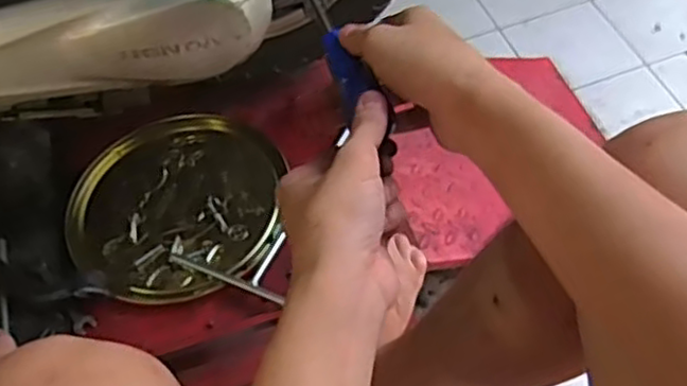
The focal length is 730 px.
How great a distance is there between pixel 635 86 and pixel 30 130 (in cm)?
101.9

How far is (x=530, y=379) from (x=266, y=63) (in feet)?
1.70

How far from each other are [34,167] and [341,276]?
711mm

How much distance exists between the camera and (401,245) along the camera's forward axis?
75.7cm

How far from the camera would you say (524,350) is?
0.51 m

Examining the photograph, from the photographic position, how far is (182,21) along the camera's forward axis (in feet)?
2.07

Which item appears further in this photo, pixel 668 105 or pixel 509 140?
pixel 668 105

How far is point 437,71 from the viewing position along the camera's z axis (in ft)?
1.30

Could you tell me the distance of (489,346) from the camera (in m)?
0.53

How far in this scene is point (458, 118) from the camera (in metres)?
0.40

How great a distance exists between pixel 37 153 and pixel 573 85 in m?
0.94

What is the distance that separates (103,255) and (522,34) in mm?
950

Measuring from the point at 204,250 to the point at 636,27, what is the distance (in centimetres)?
101.6

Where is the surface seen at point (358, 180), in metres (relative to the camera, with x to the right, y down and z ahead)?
(0.008, -0.006, 0.380)

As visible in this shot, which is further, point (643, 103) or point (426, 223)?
point (643, 103)

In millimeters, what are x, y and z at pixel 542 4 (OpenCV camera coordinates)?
(400, -378, 1467)

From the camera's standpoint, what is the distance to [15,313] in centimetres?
79.7

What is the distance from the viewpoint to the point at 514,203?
0.39m

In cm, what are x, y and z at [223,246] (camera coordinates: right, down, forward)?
(-13.5, 6.0, 81.7)

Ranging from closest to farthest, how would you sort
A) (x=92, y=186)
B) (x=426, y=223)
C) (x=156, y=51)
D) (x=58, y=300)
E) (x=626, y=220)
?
1. (x=626, y=220)
2. (x=156, y=51)
3. (x=58, y=300)
4. (x=92, y=186)
5. (x=426, y=223)

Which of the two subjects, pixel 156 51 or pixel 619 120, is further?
pixel 619 120

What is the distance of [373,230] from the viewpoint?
1.225 ft

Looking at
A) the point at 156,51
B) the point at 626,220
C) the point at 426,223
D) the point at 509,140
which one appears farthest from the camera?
the point at 426,223
